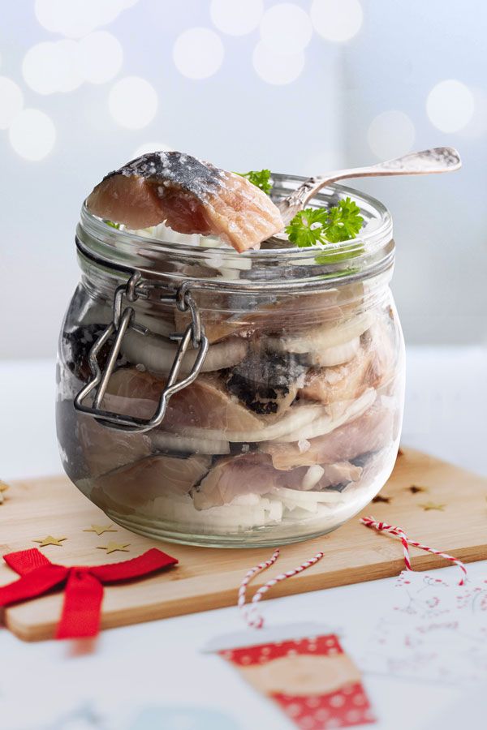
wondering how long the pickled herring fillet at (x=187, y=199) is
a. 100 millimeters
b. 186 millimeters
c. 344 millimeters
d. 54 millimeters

d.

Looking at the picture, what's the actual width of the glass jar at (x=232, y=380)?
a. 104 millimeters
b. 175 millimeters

a.

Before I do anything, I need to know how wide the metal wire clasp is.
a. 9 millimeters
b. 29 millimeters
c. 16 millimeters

b.

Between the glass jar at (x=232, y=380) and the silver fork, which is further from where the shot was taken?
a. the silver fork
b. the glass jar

a.

